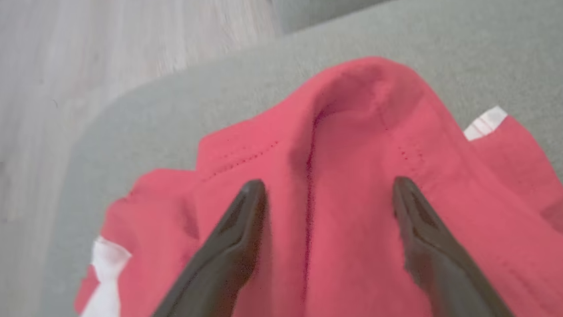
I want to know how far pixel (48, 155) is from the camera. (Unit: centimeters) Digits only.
83.3
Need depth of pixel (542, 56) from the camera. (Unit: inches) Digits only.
7.3
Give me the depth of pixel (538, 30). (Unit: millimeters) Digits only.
197
